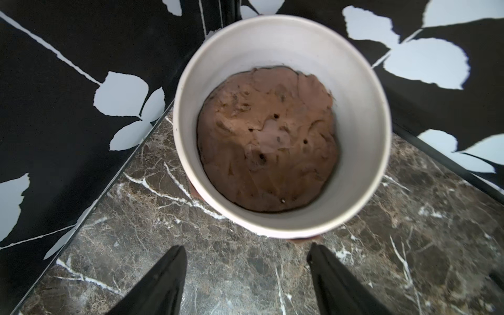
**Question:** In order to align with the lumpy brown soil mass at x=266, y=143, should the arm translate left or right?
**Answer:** right

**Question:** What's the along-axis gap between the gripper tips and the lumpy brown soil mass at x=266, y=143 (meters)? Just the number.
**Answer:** 0.137

